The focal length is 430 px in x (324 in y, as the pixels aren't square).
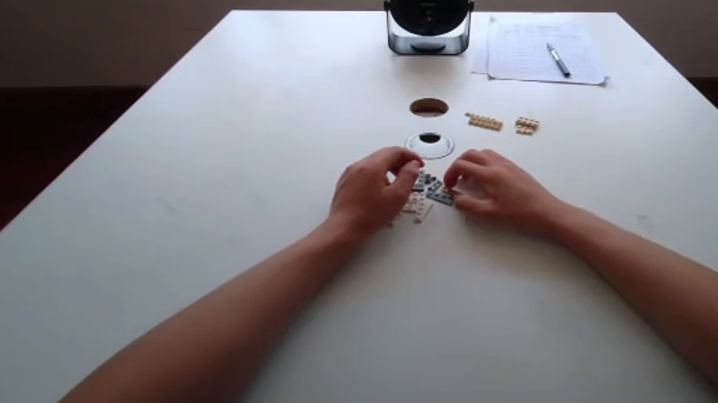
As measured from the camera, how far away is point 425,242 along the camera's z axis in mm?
468

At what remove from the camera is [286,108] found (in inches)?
26.94

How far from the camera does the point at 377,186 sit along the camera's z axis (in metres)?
0.462

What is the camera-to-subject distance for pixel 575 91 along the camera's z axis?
0.627 meters

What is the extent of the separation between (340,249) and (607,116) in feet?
1.480

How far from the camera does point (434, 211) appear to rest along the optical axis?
514 millimetres

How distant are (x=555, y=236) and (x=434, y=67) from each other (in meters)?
0.476

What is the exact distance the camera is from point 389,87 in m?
0.694

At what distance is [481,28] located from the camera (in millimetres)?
797

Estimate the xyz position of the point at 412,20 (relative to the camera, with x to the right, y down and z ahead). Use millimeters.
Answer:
(86, -408, 670)

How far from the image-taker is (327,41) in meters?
0.851

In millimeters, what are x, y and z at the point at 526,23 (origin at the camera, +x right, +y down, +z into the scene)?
(356, -491, 799)

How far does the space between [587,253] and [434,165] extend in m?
0.229

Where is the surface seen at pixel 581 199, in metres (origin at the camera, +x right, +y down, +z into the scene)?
(0.261, 0.002, 0.501)

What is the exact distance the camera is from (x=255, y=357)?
0.397 m
